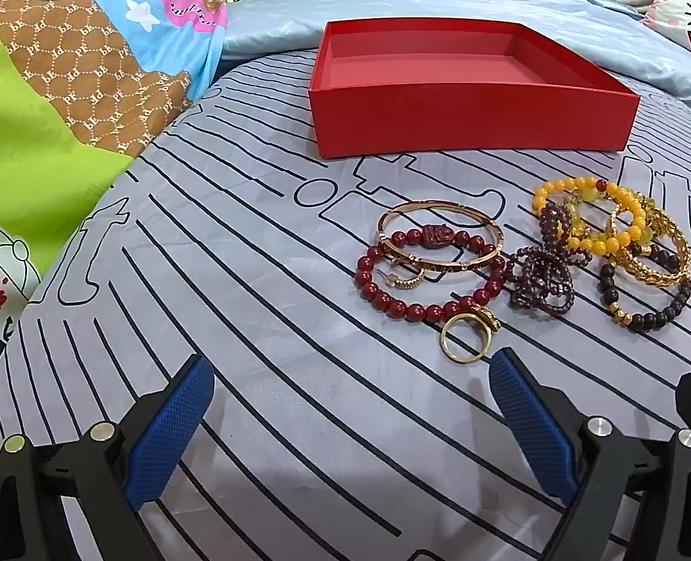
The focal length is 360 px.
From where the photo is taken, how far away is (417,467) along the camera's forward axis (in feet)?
0.364

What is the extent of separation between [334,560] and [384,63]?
419 mm

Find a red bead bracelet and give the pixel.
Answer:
(432, 311)

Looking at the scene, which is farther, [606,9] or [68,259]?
[606,9]

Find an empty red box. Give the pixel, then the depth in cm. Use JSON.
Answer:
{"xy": [465, 117], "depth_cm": 20.2}

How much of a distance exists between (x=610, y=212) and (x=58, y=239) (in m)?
0.412

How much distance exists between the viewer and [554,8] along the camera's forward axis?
0.529 meters

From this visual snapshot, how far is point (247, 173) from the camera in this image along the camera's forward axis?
22.8cm

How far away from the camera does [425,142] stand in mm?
217

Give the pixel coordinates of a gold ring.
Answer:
[462, 335]

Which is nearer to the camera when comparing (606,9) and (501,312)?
(501,312)

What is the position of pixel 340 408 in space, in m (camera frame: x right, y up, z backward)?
(-0.002, -0.047, -0.128)

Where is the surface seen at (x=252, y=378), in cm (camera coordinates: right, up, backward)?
(-3.7, -4.0, -13.9)

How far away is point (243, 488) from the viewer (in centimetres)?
11.0

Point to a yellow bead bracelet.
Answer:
[591,216]

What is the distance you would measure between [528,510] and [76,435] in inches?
7.32

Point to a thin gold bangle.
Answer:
(438,216)

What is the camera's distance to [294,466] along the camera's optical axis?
0.115m

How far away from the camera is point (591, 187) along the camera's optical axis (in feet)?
0.568

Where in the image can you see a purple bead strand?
[542,280]

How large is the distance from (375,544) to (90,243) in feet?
0.774

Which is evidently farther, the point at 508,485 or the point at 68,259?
the point at 68,259

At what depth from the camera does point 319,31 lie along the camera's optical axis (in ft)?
1.235
